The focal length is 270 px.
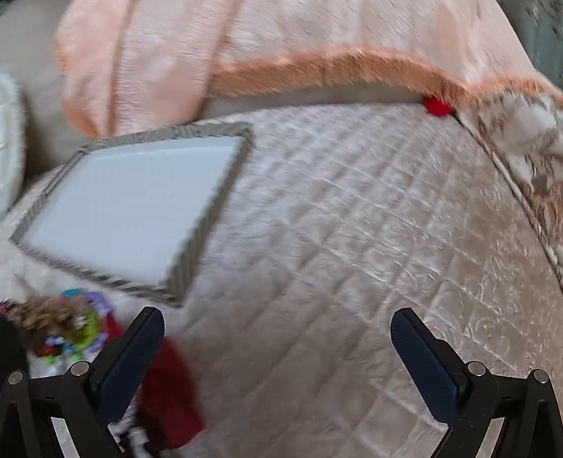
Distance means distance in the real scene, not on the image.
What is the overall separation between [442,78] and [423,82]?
39 millimetres

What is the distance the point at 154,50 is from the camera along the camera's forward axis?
32.0cm

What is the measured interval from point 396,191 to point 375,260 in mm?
89

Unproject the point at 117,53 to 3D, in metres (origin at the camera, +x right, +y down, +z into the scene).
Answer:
(-0.273, -0.298, 0.321)

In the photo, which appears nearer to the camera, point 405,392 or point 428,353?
point 428,353

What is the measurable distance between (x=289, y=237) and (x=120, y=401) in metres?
0.188

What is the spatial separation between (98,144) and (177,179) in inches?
8.97

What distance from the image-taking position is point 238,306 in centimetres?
19.6

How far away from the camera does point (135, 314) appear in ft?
0.644

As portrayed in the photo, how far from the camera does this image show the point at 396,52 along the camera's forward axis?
1.043 ft

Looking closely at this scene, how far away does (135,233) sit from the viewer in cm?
25.4

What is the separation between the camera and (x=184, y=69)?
13.14 inches

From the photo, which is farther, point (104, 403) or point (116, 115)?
point (116, 115)

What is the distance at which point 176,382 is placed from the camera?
135mm

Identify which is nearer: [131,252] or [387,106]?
[131,252]

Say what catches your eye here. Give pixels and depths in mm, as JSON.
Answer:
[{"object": "box", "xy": [210, 203], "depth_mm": 228}]

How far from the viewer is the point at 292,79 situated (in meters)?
0.358

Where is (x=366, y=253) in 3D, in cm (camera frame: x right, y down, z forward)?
(6.9, 2.0, 21.2)
